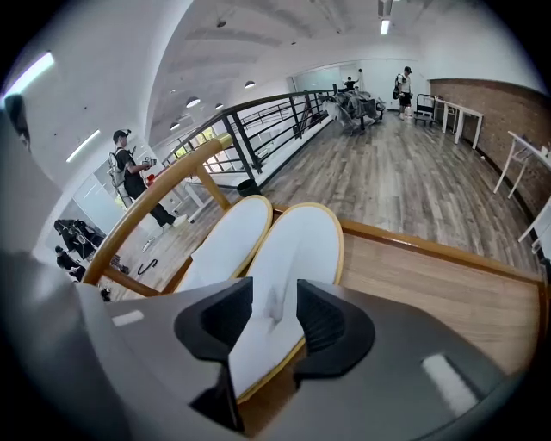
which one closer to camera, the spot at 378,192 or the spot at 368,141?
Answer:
The spot at 378,192 is in front.
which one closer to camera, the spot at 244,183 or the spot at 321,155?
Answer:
The spot at 244,183 is in front.
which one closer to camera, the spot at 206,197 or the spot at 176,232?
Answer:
The spot at 176,232 is in front.
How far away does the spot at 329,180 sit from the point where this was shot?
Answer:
That's 1.3 m.
